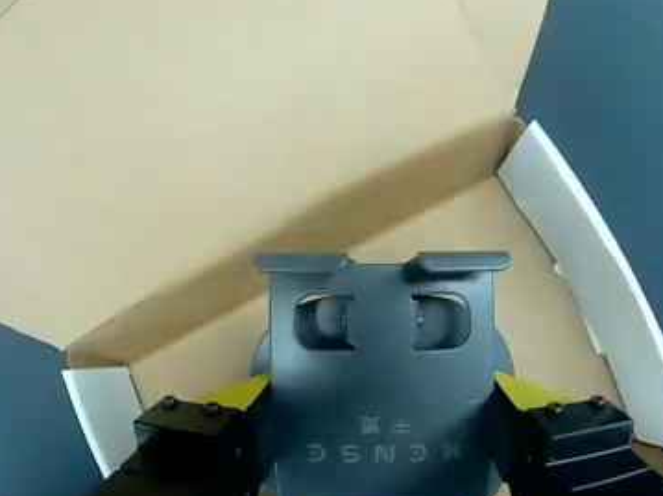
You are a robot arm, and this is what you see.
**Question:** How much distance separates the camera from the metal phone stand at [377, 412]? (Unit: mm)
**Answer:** ~97 mm

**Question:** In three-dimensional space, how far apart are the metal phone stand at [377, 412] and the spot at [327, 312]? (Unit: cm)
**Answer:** ~3.1 cm

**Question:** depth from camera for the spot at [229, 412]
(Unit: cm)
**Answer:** ~8.3 cm

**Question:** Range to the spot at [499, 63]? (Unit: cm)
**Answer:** ~11.8 cm

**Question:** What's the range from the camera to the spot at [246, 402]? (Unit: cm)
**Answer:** ~9.2 cm

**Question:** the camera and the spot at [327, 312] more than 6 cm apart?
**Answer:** yes

